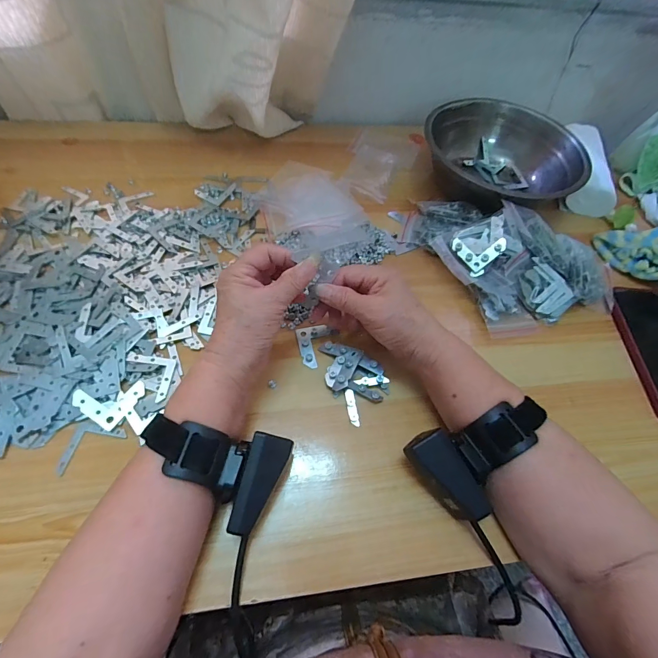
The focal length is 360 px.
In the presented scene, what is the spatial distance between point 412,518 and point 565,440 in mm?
132

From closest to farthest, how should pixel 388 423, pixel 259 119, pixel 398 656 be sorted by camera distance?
pixel 398 656 → pixel 388 423 → pixel 259 119

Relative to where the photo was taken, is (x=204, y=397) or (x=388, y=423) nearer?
(x=204, y=397)

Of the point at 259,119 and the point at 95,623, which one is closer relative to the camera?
the point at 95,623

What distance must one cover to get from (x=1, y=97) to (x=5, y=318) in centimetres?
36.6

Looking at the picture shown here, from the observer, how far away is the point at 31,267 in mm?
390

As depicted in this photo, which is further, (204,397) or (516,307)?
(516,307)

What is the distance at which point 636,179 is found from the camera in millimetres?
553

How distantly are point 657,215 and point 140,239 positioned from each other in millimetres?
684

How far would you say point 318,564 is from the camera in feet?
0.90

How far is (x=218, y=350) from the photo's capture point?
0.877 feet

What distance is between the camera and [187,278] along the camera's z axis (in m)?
0.40

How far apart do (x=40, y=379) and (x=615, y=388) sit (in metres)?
0.55

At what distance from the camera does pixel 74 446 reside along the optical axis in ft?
0.98

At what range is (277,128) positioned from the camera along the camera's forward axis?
21.55 inches

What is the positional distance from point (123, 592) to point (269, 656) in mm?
142

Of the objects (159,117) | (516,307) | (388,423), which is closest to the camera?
(388,423)

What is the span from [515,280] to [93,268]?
463 mm

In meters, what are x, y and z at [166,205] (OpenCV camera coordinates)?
(-0.205, -0.157, 0.461)

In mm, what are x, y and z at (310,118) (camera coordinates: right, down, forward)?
(-30, -347, 600)

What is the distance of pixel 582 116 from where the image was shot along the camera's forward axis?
2.081 ft

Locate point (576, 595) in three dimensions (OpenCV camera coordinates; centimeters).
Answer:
(16.8, 18.1, 24.7)

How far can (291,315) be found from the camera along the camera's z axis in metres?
0.38
